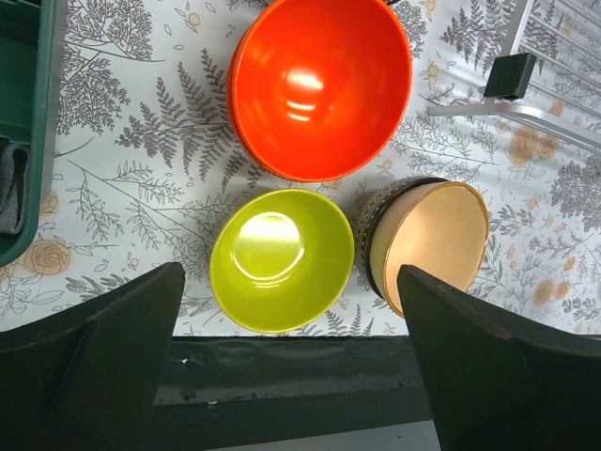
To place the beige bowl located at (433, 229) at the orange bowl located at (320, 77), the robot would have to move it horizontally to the left in the image.
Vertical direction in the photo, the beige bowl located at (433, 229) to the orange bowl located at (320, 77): up.
